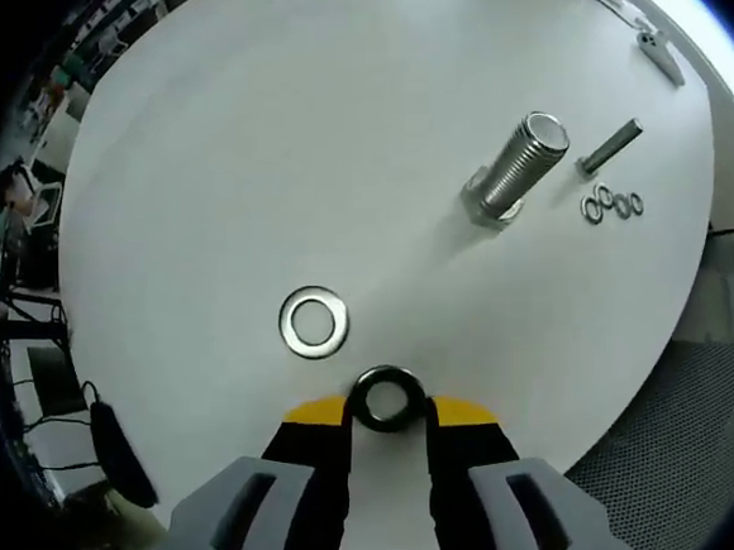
Need to know the nearer one: the dark washer at (x=386, y=397) or the white table at (x=343, y=124). Format: JSON
Answer:
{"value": "dark washer"}
Which one's nearer, the point at (x=386, y=430) or the point at (x=167, y=215)? Format: JSON
Answer:
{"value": "point at (x=386, y=430)"}
Estimate the distance between the camera and the point at (x=451, y=154). Report lengths in mm. Format: JSON
Answer:
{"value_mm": 138}
If you stretched a string from the white table at (x=343, y=124) straight to the dark washer at (x=386, y=397), how long would it be? Report lengths in mm. Format: JSON
Answer:
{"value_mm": 159}
Estimate the distance between the camera and the point at (x=233, y=242). Report lengths in mm. Format: JSON
Answer:
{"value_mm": 145}
In this image, is the point at (x=456, y=339) over 60 mm away from the camera? Format: JSON
Answer:
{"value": true}
Based on this photo, what's the distance between the point at (x=534, y=417) and the point at (x=386, y=430)? Report lengths in mm. Format: JSON
Answer:
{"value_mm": 84}
